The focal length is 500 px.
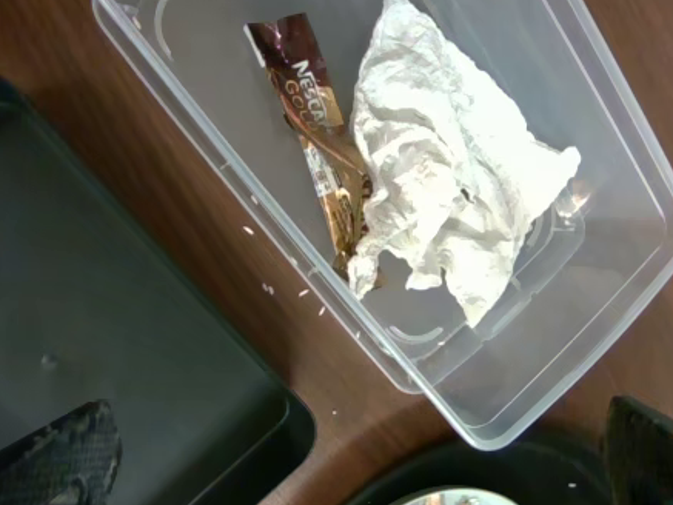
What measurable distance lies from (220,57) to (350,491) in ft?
0.977

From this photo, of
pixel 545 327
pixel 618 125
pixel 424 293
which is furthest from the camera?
pixel 424 293

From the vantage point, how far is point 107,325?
29.7 cm

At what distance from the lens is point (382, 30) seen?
31.1 centimetres

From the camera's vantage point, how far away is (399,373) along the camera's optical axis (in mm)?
349

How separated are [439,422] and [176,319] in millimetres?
200

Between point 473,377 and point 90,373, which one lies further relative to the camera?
point 473,377

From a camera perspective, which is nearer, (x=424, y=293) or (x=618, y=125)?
(x=618, y=125)

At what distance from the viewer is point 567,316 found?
1.012 ft

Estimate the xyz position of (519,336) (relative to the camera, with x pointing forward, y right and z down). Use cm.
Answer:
(33.6, 12.6, 5.7)

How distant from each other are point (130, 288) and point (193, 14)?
164 millimetres

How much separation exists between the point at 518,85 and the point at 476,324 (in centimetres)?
16.7

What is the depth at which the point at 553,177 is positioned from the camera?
32.6 centimetres

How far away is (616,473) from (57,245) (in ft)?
0.952

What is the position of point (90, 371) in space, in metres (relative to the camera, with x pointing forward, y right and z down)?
(0.297, -0.142, 0.069)

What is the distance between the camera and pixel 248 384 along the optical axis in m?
0.323

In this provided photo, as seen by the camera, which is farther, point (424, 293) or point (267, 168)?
point (424, 293)

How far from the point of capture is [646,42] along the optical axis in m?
0.383

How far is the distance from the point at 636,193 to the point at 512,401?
151mm

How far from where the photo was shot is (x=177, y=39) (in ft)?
0.962

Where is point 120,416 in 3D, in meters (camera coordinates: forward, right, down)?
(0.304, -0.128, 0.098)

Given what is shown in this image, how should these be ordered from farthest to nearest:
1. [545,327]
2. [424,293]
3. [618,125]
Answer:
[424,293] → [545,327] → [618,125]

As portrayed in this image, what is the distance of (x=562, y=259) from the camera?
36.6 cm
